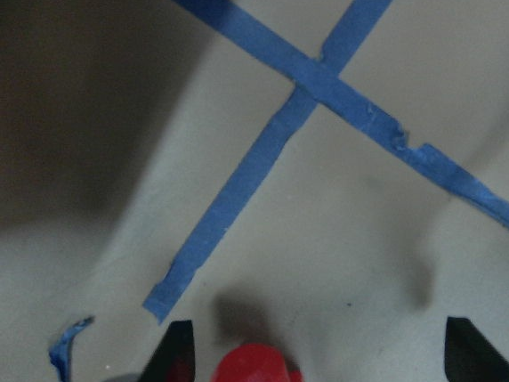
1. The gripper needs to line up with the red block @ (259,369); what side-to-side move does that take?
21 mm left
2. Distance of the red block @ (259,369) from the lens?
138 mm
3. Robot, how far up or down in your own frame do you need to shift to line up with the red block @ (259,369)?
3 mm down
